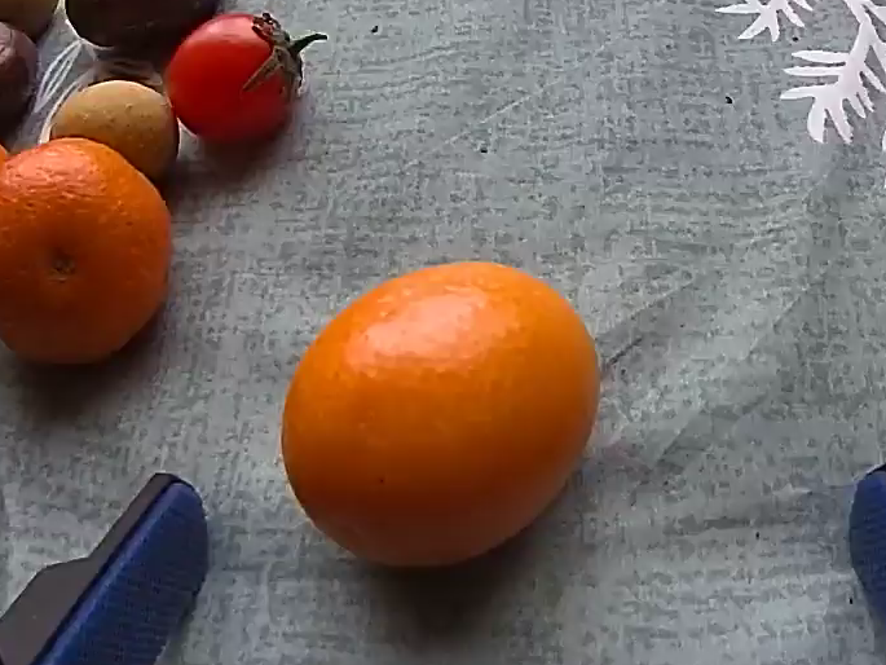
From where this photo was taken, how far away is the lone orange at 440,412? Somewhere near 9.0 cm.
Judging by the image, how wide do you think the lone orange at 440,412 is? My estimate is 4.3 cm.
